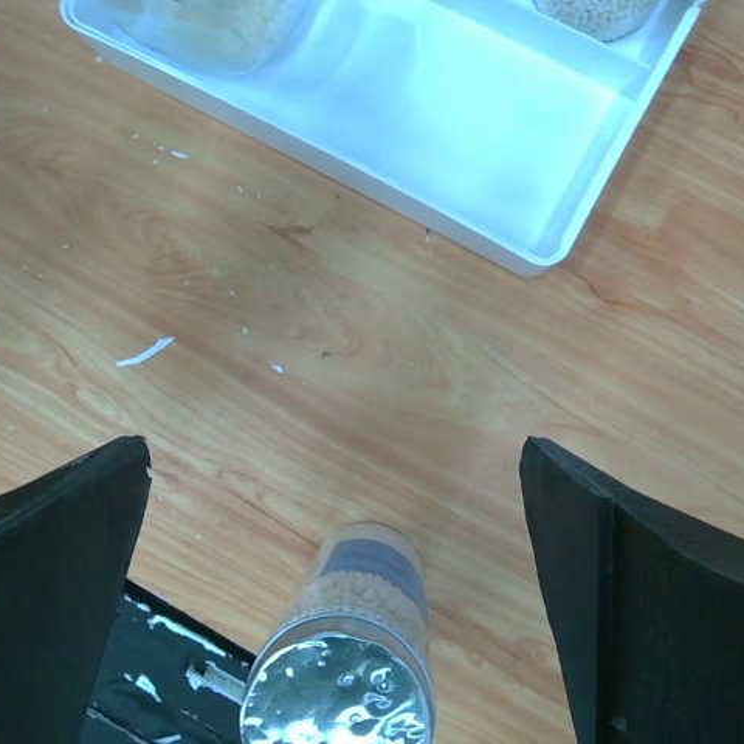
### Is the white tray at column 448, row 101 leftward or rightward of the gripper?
That's right.

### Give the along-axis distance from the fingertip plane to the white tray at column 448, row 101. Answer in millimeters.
Around 243 millimeters forward.

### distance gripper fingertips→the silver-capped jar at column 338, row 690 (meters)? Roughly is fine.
Looks like 0.09 meters.

